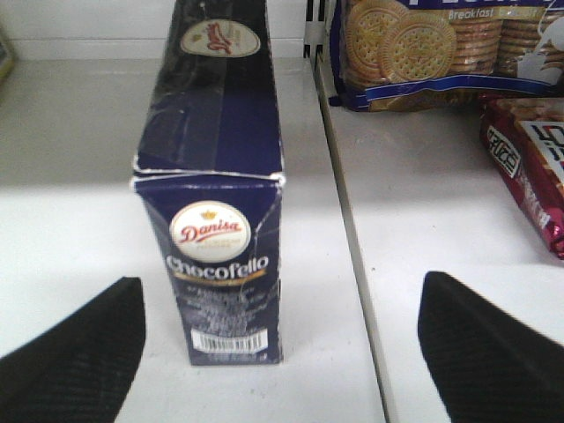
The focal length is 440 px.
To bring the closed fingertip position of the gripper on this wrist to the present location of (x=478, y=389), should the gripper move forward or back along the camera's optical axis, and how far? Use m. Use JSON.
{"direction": "back", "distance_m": 0.029}

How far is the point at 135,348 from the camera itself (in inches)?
4.41

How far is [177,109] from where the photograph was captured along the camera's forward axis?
0.144m

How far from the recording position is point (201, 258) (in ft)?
0.465

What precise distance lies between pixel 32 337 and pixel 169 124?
0.150 metres

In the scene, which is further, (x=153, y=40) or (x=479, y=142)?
(x=153, y=40)

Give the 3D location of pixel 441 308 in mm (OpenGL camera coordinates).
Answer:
(39, -27, -107)

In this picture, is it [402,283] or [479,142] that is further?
[479,142]

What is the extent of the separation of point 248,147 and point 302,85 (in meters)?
0.271

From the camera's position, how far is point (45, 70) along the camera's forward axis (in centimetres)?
39.8

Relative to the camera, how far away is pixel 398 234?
0.853 feet

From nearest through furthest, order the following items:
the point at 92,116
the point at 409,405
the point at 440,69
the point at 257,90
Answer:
the point at 257,90 → the point at 409,405 → the point at 440,69 → the point at 92,116

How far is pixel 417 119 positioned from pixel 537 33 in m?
0.097

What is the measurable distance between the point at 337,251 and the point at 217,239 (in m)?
0.133

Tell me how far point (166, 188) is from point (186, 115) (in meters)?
0.032

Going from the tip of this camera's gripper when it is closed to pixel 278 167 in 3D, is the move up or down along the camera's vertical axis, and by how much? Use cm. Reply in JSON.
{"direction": "up", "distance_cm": 3.9}

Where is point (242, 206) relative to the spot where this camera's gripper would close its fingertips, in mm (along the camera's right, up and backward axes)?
(-11, 28, -7)

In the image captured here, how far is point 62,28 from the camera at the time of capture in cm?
39.2

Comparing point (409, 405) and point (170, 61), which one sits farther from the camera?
point (409, 405)

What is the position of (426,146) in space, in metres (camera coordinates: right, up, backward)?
(0.106, 0.038, -0.320)

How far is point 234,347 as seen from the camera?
191 mm

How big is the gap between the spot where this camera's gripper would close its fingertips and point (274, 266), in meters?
0.032

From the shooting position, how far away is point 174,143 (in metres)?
0.132

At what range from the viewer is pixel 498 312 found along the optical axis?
0.095 metres

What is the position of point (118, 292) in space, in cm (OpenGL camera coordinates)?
(-3.8, -2.2, -10.2)

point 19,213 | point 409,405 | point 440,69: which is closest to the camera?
point 409,405

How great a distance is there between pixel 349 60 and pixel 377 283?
7.07 inches
